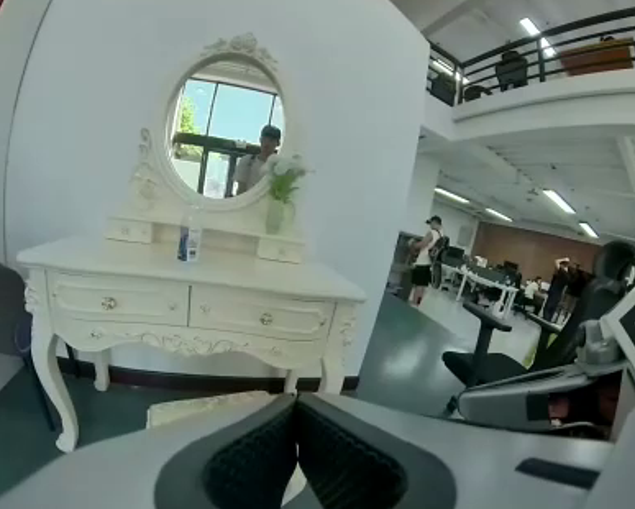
1. Find the distance between the surface at (499, 210) and the surface at (328, 194). A rough figure will do. Reply in plain English.
That's roughly 6.6 m.
2. Given 2 m, is the surface at (365, 268) nearer the camera than that?
Yes
3. If I'm looking through this camera, how far away is the surface at (406, 133)? A rough figure will do. Reply in plain English.
Estimated at 1.2 m.
4. Nearer to camera: the surface at (499, 210), or the surface at (328, 194)? Reply in plain English.
the surface at (328, 194)
5. How far does the surface at (356, 340) lie from the point of view of this shot? A rough figure will do. Reply in plain English.
The surface at (356, 340) sits about 1.3 m away.
